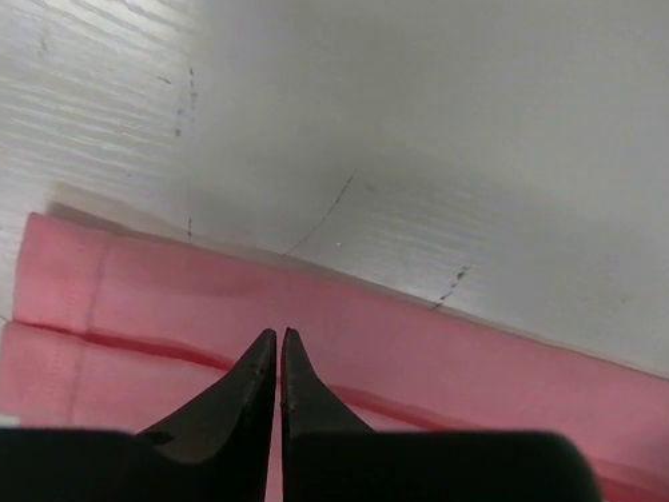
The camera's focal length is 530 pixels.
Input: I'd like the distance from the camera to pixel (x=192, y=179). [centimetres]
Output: 15.7cm
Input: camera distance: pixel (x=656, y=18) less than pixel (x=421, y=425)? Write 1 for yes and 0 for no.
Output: 1
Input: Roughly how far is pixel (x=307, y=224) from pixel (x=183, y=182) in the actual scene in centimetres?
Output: 4.1cm
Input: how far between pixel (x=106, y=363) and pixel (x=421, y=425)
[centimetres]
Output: 11.9cm
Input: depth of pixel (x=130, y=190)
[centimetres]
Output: 15.5cm
